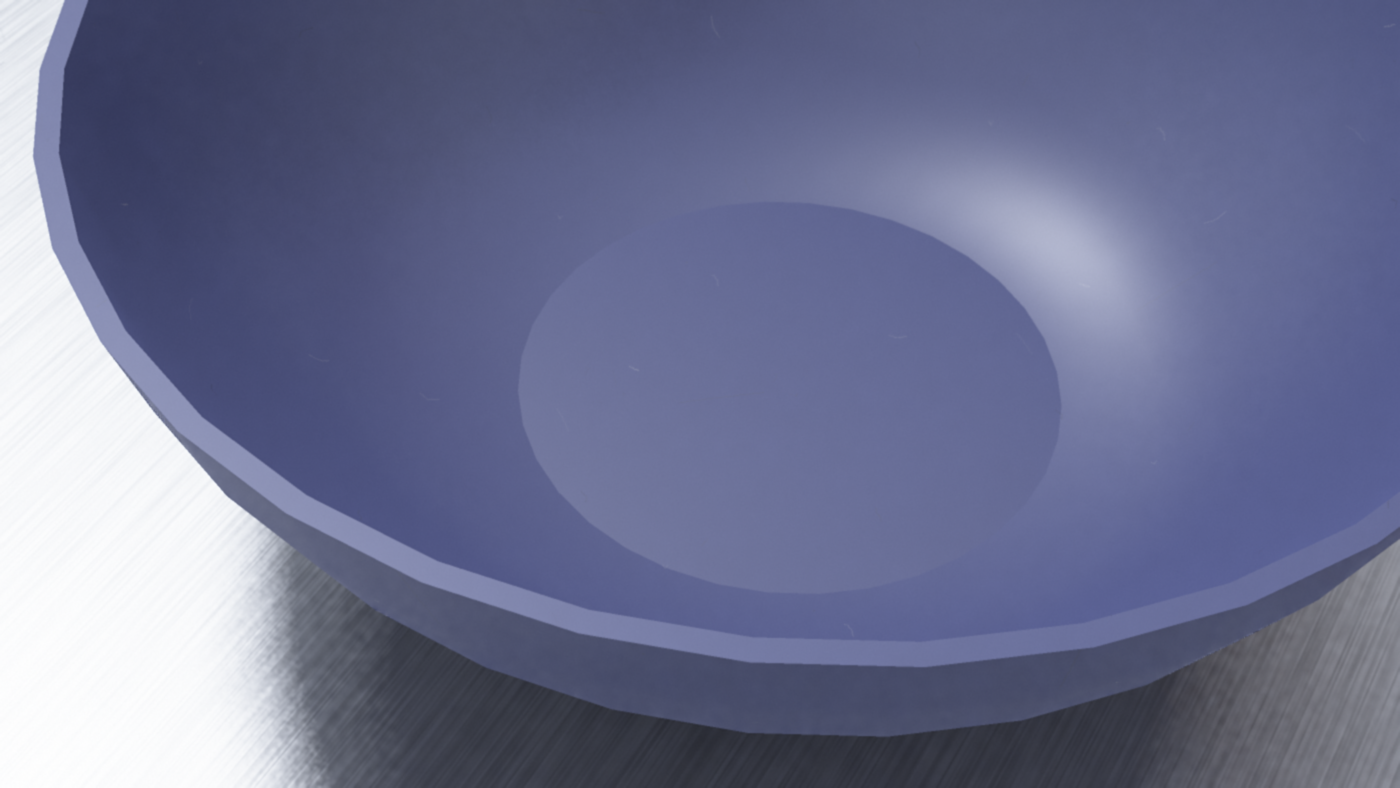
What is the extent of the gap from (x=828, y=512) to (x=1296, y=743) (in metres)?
0.07

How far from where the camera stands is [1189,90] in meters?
0.33

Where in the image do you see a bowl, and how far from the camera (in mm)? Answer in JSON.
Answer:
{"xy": [763, 325], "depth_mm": 325}

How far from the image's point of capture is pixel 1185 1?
1.092ft

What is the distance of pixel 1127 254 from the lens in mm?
330

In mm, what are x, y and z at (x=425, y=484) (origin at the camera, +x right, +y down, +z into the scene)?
(-37, 12, 293)

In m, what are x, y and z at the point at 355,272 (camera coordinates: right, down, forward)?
(-0.050, -0.018, 0.314)

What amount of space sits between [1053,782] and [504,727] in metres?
0.07

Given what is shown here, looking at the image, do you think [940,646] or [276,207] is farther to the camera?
[276,207]

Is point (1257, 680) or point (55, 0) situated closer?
point (1257, 680)

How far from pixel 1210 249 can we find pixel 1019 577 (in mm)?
64

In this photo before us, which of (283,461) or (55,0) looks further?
(55,0)

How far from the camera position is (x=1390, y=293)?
0.29m

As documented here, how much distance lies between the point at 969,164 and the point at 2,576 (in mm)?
159

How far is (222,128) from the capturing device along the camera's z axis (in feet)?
0.99

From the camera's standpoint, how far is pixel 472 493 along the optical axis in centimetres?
29.7

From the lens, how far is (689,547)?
295 millimetres

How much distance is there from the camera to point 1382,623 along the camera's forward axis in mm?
294
